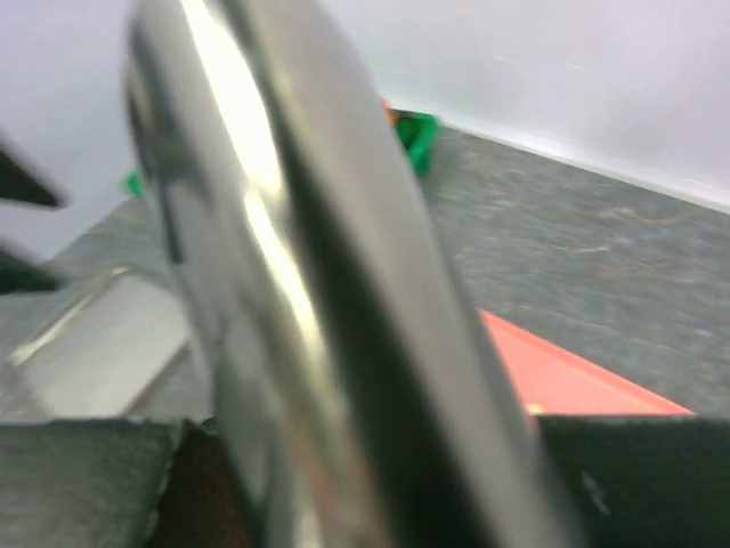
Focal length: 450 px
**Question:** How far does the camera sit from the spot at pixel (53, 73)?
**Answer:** Roughly 23.6 inches.

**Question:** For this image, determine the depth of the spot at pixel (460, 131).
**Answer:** Roughly 25.3 inches.

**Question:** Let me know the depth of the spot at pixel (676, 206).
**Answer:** Roughly 19.6 inches.

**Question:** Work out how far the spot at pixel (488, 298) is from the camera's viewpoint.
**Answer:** Roughly 18.4 inches.

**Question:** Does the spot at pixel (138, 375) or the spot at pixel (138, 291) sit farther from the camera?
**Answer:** The spot at pixel (138, 291).

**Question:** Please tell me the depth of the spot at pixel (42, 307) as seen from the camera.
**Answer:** Roughly 22.6 inches.

